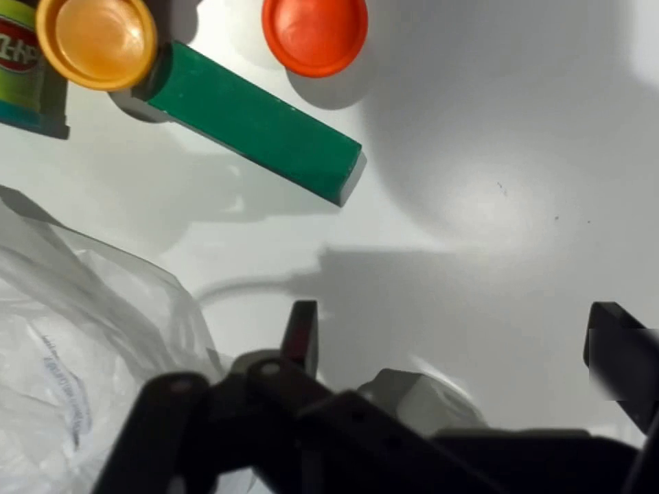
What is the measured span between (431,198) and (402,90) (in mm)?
69

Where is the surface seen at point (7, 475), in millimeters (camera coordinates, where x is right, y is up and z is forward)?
(-205, -146, 333)

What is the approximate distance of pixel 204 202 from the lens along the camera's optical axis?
311 millimetres

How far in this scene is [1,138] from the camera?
11.66 inches

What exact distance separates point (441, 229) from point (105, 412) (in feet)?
0.794

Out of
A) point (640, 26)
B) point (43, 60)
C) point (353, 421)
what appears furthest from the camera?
point (640, 26)

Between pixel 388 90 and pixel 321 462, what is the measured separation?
0.249 m

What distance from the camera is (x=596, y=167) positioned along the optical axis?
0.318 meters

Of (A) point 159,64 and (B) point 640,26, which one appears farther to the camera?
(B) point 640,26

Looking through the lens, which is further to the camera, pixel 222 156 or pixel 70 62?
pixel 222 156

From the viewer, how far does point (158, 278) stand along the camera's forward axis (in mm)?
307

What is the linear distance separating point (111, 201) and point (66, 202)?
0.025 metres

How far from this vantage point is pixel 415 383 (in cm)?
34.8

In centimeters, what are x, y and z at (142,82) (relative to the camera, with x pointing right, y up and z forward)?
(-9.3, 8.2, 25.9)

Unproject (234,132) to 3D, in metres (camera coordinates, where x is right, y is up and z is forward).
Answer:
(-0.050, 0.061, 0.270)

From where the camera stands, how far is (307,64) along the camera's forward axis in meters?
0.248

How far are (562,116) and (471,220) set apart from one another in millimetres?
86

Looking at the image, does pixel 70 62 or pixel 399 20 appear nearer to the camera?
pixel 70 62

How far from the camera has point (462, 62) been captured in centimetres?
29.9

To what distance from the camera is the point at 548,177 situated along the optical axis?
31.8cm

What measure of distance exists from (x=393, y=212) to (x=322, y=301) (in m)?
0.074

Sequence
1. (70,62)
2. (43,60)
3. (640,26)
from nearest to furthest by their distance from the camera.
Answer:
(70,62) → (43,60) → (640,26)

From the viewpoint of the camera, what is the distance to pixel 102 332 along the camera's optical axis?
27.9cm
